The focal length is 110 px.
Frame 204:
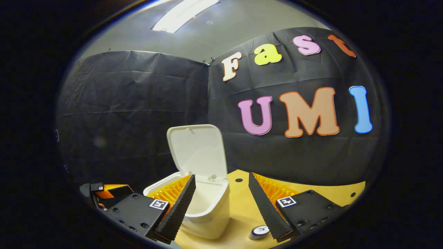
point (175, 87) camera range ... 1073 mm.
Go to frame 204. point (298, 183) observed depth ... 561 mm.
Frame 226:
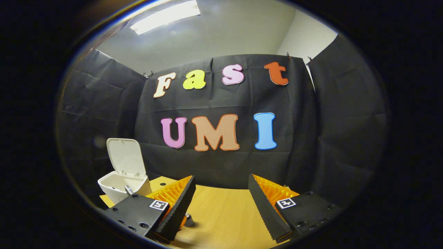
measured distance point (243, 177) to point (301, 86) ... 982 mm.
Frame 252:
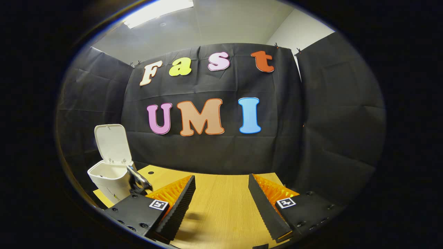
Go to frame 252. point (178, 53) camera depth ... 831 mm.
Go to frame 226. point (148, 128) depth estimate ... 1048 mm.
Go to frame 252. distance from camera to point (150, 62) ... 892 mm.
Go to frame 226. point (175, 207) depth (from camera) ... 71 mm.
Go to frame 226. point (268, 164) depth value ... 749 mm.
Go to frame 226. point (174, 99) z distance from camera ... 974 mm.
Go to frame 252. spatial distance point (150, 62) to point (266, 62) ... 1270 mm.
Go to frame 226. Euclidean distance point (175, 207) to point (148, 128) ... 1222 mm.
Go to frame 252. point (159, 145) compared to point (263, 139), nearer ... Point (263, 139).
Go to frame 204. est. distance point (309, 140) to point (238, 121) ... 598 mm.
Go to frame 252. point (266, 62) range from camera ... 733 mm.
